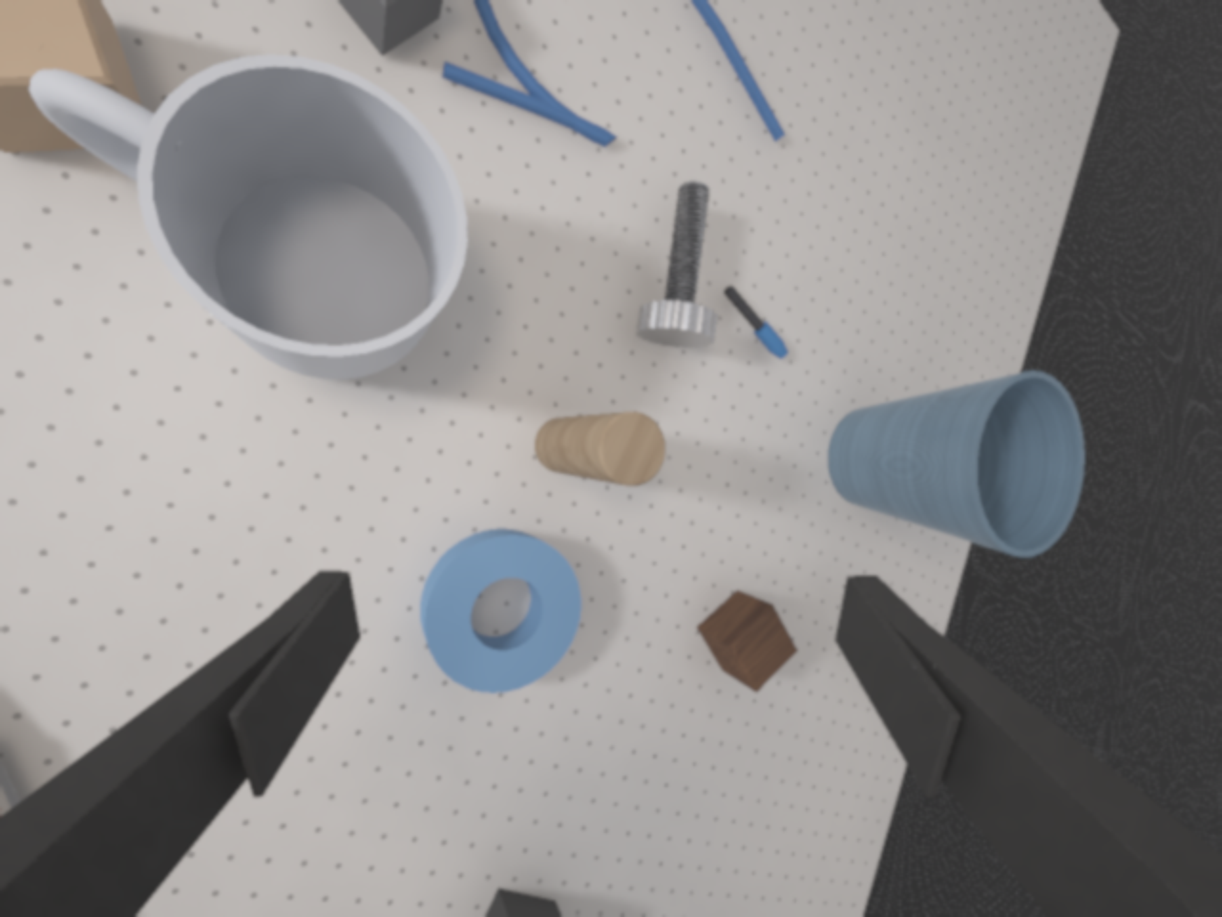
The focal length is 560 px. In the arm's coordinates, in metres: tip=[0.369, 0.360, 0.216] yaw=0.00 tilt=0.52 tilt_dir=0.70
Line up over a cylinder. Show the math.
Cylinder: pixel (602, 447)
Going straight down, the gripper lands at: (465, 512)
Gap right in the picture ≈ 0.033 m
Gap up in the picture ≈ 0.031 m
Picture right, in the arm's axes = (cos(yaw), sin(yaw)) = (cos(0.00), sin(0.00)) = (1.000, 0.000)
Picture up, in the arm's axes = (-sin(yaw), cos(yaw)) = (0.000, 1.000)
Move = gap right × picture right + gap up × picture up = 0.033 × (1.000, 0.000) + 0.031 × (0.000, 1.000) = (0.033, 0.031) m
Target = tip + move = (0.369, 0.360) + (0.033, 0.031) = (0.402, 0.391) m
Distance to move = √(0.033² + 0.031²) = 0.045 m
Lined up before moving (within 0.02 m)? 0.045 ≥ 0.02, so no
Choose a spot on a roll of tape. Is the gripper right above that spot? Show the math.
Roll of tape: pixel (510, 648)
Going straight down, the gripper lands at: (465, 512)
Gap right in the picture ≈ 0.017 m
Gap up in the picture ≈ -0.059 m
Picture right, in the arm's axes = (cos(yaw), sin(yaw)) = (cos(0.00), sin(0.00)) = (1.000, 0.000)
Picture up, in the arm's axes = (-sin(yaw), cos(yaw)) = (0.000, 1.000)
Move = gap right × picture right + gap up × picture up = 0.017 × (1.000, 0.000) + (-0.059) × (0.000, 1.000) = (0.017, -0.059) m
Target = tip + move = (0.369, 0.360) + (0.017, -0.059) = (0.386, 0.301) m
Distance to move = √(0.017² + (-0.059)²) = 0.061 m
Lined up (within 0.02 m)? 0.061 ≥ 0.02, so no
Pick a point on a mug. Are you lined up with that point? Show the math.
Mug: pixel (287, 205)
Going straight down, the gripper lands at: (465, 512)
Gap right in the picture ≈ -0.068 m
Gap up in the picture ≈ 0.123 m
Picture right, in the arm's axes = (cos(yaw), sin(yaw)) = (cos(0.00), sin(0.00)) = (1.000, 0.000)
Picture up, in the arm's axes = (-sin(yaw), cos(yaw)) = (0.000, 1.000)
Move = gap right × picture right + gap up × picture up = -0.068 × (1.000, 0.000) + 0.123 × (0.000, 1.000) = (-0.068, 0.123) m
Target = tip + move = (0.369, 0.360) + (-0.068, 0.123) = (0.301, 0.483) m
Distance to move = √((-0.068)² + 0.123²) = 0.141 m
Lined up (within 0.02 m)? 0.141 ≥ 0.02, so no
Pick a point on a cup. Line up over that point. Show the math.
Cup: pixel (938, 461)
Going straight down, the gripper lands at: (465, 512)
Gap right in the picture ≈ 0.209 m
Gap up in the picture ≈ 0.024 m
Picture right, in the arm's axes = (cos(yaw), sin(yaw)) = (cos(0.00), sin(0.00)) = (1.000, 0.000)
Picture up, in the arm's axes = (-sin(yaw), cos(yaw)) = (0.000, 1.000)
Move = gap right × picture right + gap up × picture up = 0.209 × (1.000, 0.000) + 0.024 × (0.000, 1.000) = (0.209, 0.024) m
Target = tip + move = (0.369, 0.360) + (0.209, 0.024) = (0.578, 0.384) m
Distance to move = √(0.209² + 0.024²) = 0.210 m
Lined up before moving (within 0.02 m)? 0.210 ≥ 0.02, so no
